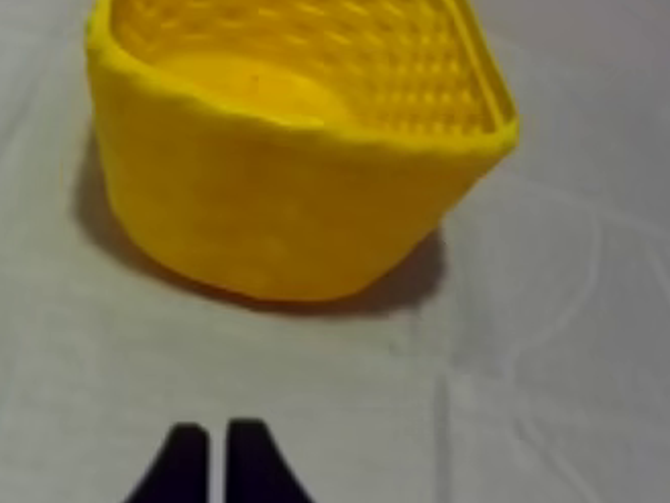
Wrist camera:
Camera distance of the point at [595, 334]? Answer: 41.0 cm.
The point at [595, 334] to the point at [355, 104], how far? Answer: 19.0 cm.
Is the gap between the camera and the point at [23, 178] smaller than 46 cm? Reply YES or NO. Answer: YES.
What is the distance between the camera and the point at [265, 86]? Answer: 46.5 cm.
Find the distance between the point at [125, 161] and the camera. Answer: 30.1 cm.
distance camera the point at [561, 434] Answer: 35.1 cm.
